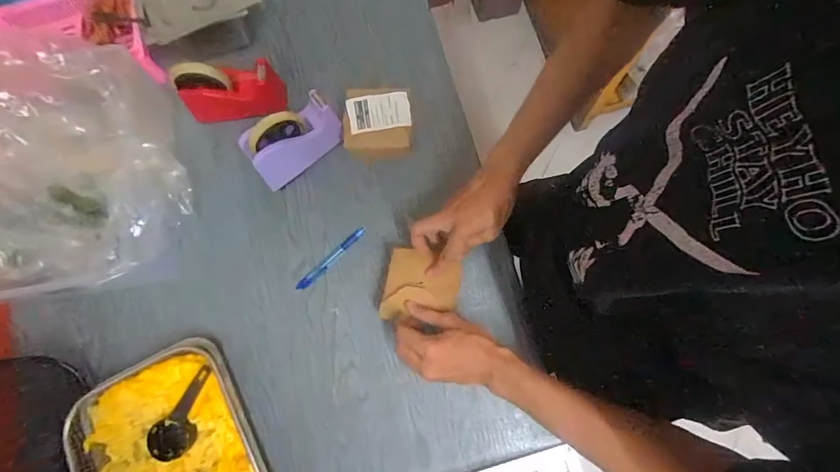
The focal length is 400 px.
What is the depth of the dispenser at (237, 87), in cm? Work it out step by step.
Edges: (177, 94), (286, 85)
Real span ~ 17.6 cm
Span in pixels = sqrt((286 - 177)**2 + (94 - 85)**2) = 109 px
Depth = focal length * real span / span in pixels = 400 * 17.6 / 109 = 64.6 cm
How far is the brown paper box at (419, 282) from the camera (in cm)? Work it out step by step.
Edges: (384, 284), (460, 284)
Real span ~ 10.5 cm
Span in pixels = 460 - 384 = 76 px
Depth = focal length * real span / span in pixels = 400 * 10.5 / 76 = 55.3 cm
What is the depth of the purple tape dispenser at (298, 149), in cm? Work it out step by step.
Edges: (254, 168), (334, 111)
Real span ~ 15.1 cm
Span in pixels = sqrt((334 - 254)**2 + (168 - 111)**2) = 98 px
Depth = focal length * real span / span in pixels = 400 * 15.1 / 98 = 61.6 cm
